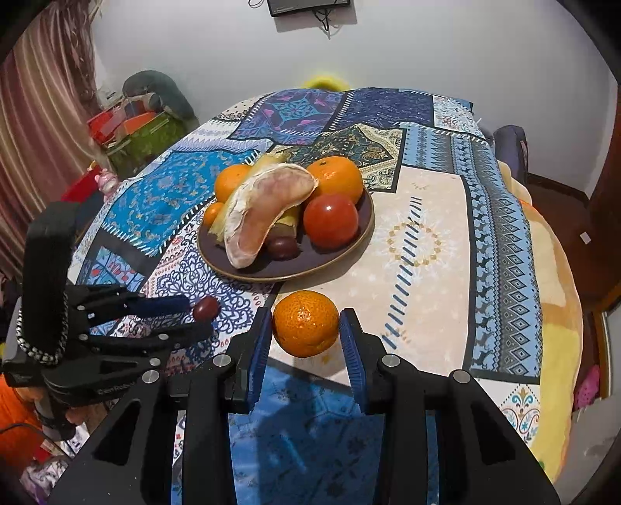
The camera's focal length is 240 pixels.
In the real scene, point <132, 174> and point <432, 331> are separated by 1736 millimeters, point to point.
In this image, the depth of point <452, 314> is roughly 164 millimeters.
The photo places point <279, 333> at a depth of 116 millimeters.
Point <348, 72> sits 954 millimeters from the camera.
The estimated depth of point <172, 253> from the camera is 266 millimeters.
Relative to the camera, point <132, 174> sits at a depth of 1225 millimeters.
Seen from the camera, point <432, 331> lies at a depth of 161 millimeters.
